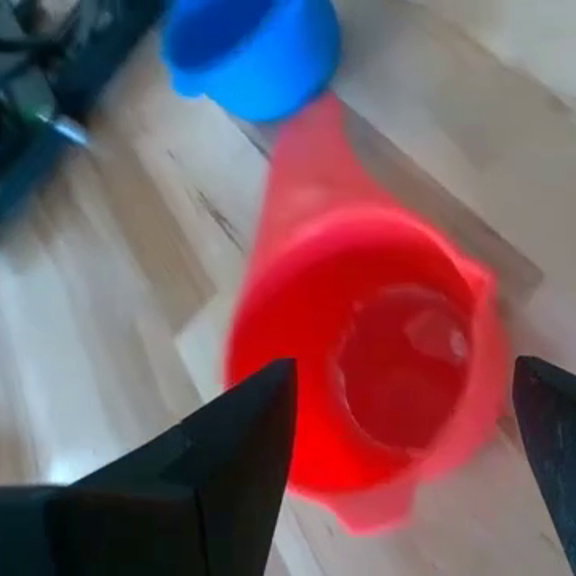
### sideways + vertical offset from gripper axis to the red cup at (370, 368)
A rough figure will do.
The sideways and vertical offset from the gripper's axis to the red cup at (370, 368) is 1 centimeter to the left and 3 centimeters down.

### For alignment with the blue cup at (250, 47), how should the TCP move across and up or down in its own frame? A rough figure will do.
The gripper should go 6 centimeters to the left and 8 centimeters up.

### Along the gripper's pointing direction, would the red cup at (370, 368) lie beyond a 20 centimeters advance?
no

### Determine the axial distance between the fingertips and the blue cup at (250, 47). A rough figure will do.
Around 13 centimeters to go.

